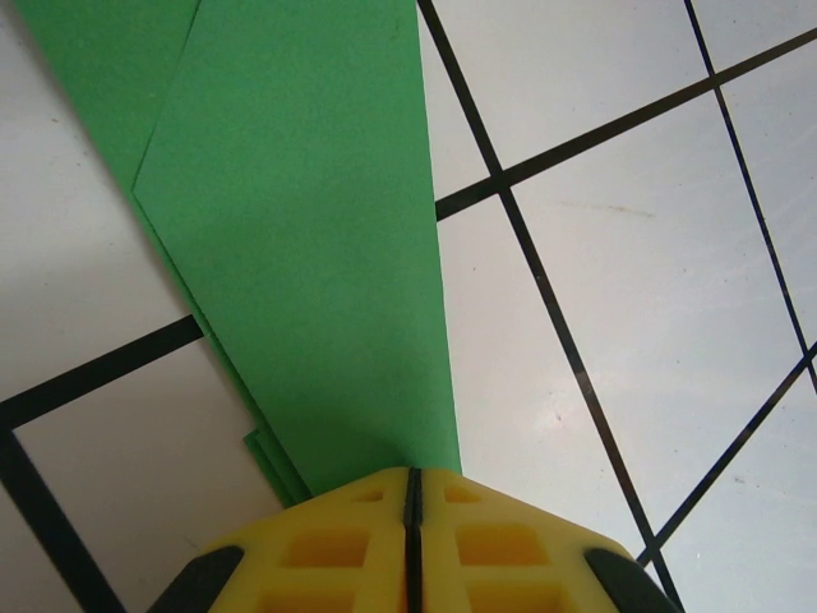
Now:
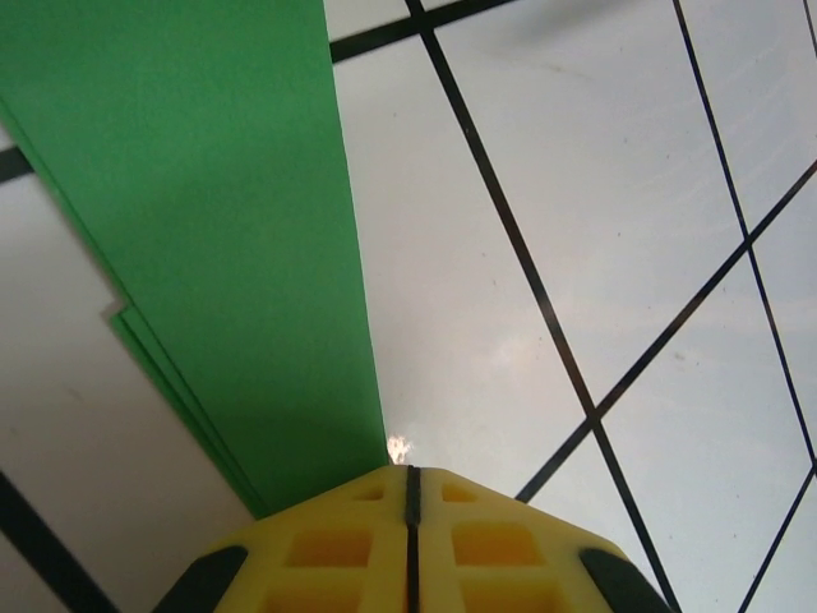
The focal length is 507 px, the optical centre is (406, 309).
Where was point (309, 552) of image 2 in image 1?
on the gripper
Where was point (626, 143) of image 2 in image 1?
[684, 273]
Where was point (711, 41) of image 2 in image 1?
[767, 169]
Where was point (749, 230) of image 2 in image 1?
[809, 346]
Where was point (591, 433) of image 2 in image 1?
[648, 557]
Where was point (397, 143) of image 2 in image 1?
[476, 290]
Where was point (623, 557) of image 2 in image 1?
on the gripper
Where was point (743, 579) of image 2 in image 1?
out of view
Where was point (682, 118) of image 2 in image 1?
[739, 243]
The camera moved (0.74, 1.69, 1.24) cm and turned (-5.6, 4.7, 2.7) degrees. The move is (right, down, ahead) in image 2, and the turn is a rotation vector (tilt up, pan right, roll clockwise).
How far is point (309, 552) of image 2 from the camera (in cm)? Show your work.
Match in image 1: it moves with the camera, so can't triangulate
Estimated depth ≈ 7.1 cm
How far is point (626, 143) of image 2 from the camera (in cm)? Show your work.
Match in image 1: (684, 273)
Lens distortion: small
With the camera's turn undone = (684, 273) rotated by (5.6, -4.7, -2.7) degrees = (632, 213)
Parallax in y = 213 - 143 = 70 px
Pixels from centre = 213 - 309 = -96 px
Depth = (focal length · move down - pixels from centre · move ahead) / parallax = (507 · 1.69 - (-96) · 1.24) / 70 = (856.83 - (-119.04)) / 70 = 975.87 / 70 = 13.9 cm
